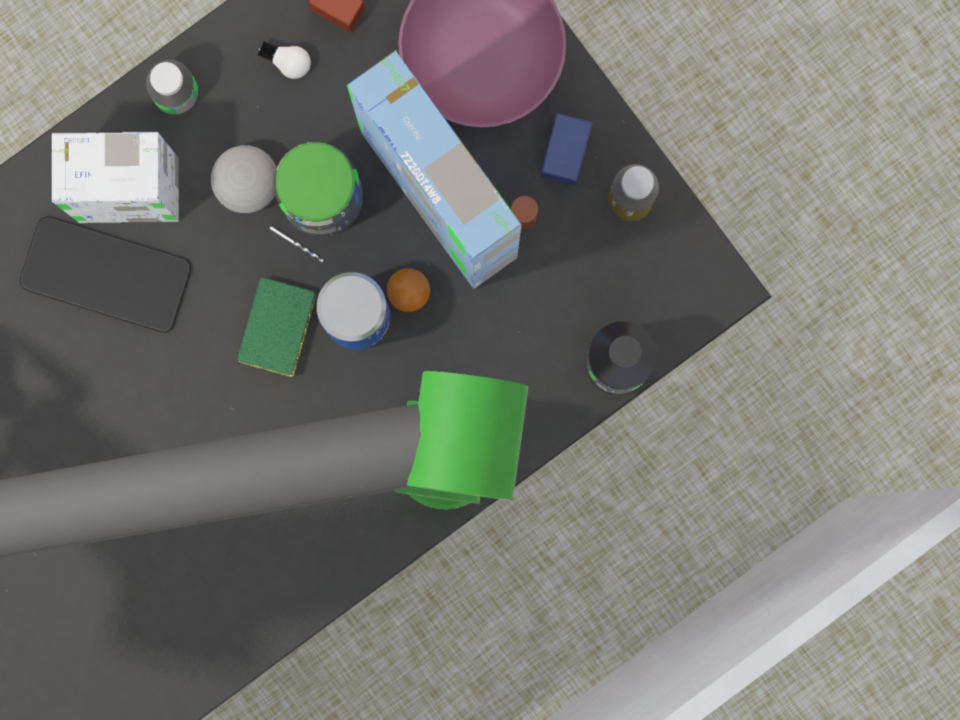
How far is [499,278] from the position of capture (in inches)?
103.73

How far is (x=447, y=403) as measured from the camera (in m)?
1.953

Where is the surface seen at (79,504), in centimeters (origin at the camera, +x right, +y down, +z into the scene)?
(-31.3, 11.3, 206.3)

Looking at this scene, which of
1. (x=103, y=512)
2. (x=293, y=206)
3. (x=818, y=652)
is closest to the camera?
(x=103, y=512)

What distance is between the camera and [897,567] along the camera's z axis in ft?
7.731

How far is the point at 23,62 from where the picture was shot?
325.9cm

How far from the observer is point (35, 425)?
2.625m

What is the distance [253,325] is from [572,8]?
2.759ft

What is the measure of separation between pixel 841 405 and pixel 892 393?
0.064 m

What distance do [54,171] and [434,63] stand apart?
410mm

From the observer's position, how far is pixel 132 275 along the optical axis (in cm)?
262.7

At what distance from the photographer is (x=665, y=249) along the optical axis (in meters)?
2.637

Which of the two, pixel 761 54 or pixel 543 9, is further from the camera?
pixel 761 54

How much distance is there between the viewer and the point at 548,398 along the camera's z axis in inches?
103.41

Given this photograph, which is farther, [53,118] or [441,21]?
[53,118]

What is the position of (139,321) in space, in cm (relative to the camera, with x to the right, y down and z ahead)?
(-33.9, -3.8, 262.4)

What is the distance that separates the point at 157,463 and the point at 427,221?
0.624 metres
